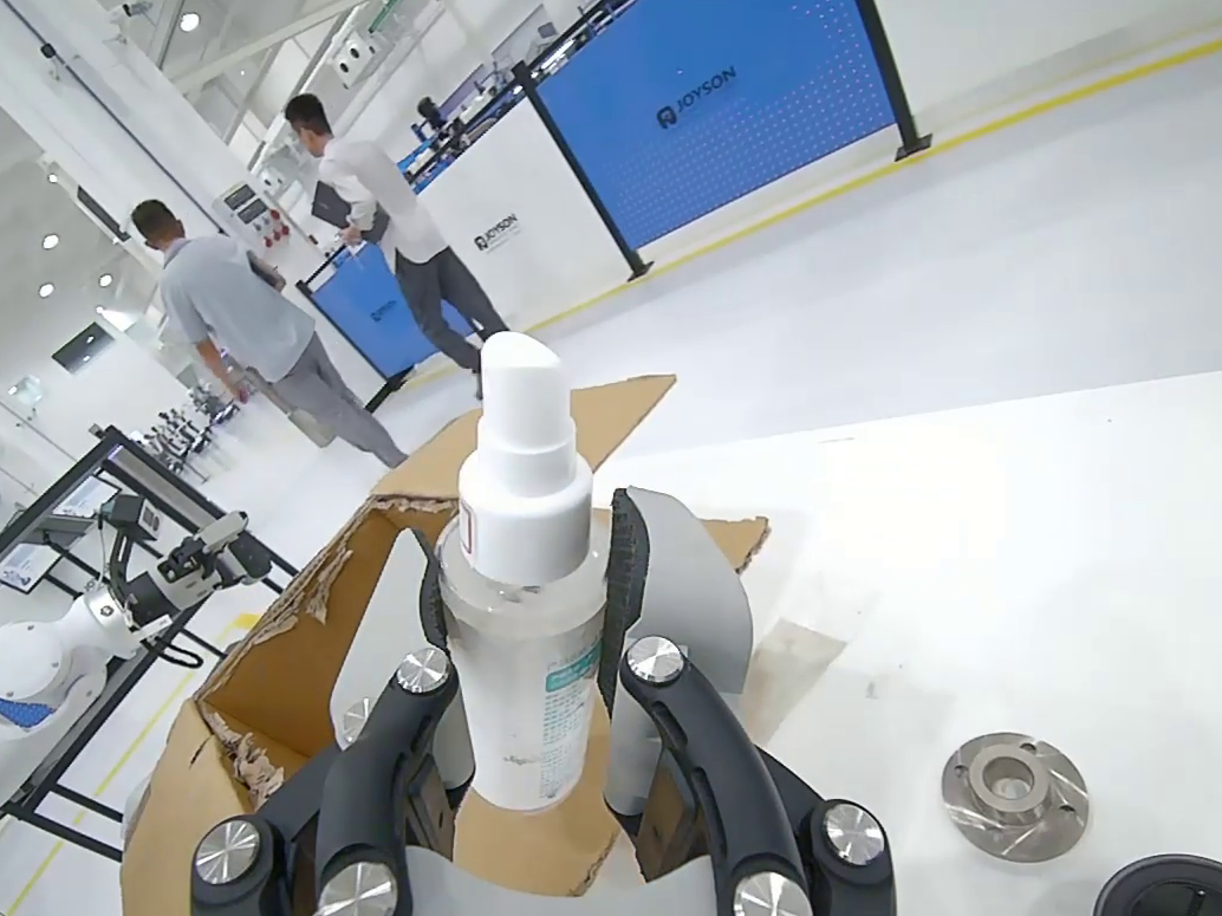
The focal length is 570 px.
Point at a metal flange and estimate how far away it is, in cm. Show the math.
Location: (1014, 796)
Endpoints: (942, 797), (1089, 797)
Size in pixels = 1089 - 942 = 147 px
True size ~ 5.9 cm
Depth = focal length * true size / size in pixels = 570 * 5.9 / 147 = 22.9 cm
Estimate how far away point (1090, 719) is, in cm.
24.9
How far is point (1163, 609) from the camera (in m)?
0.26
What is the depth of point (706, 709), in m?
0.09
